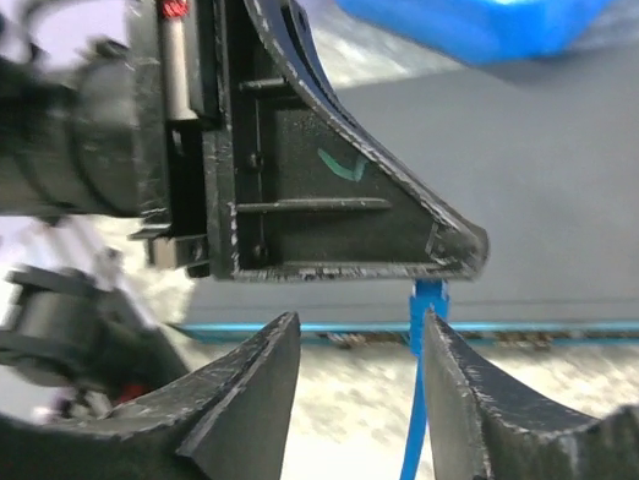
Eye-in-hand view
(1) Would the plug at pixel (430, 296) need a longer hook than the ports at pixel (489, 336) to pull it in to the camera?
A: yes
B: no
Solution: B
(2) With +z pointing forward from the camera, does the plug at pixel (430, 296) have the greater z coordinate compared with the ports at pixel (489, 336)?
A: no
B: yes
Solution: A
